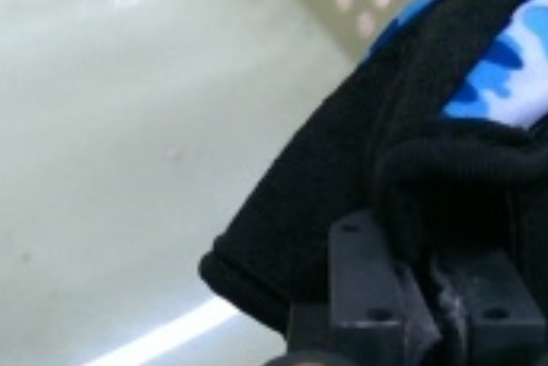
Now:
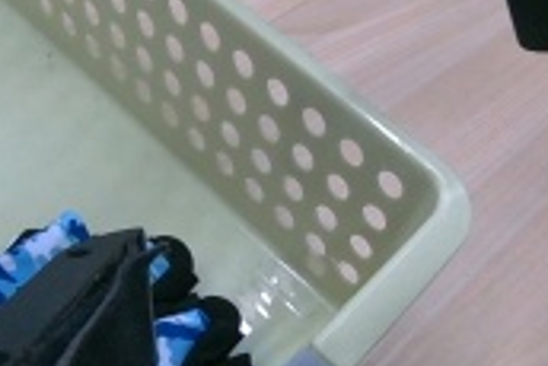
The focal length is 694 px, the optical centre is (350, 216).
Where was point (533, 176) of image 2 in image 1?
out of view
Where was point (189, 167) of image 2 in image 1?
hidden
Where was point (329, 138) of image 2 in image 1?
out of view
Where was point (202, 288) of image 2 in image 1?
hidden
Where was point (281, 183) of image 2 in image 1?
hidden
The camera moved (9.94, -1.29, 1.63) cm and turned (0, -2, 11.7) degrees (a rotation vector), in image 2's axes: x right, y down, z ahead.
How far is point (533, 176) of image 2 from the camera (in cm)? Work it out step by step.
Same point in image 1: out of view, so can't triangulate
Depth ~ 31.2 cm
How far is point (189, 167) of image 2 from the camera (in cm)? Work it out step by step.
Same point in image 1: hidden, so can't triangulate
Depth ~ 26.5 cm
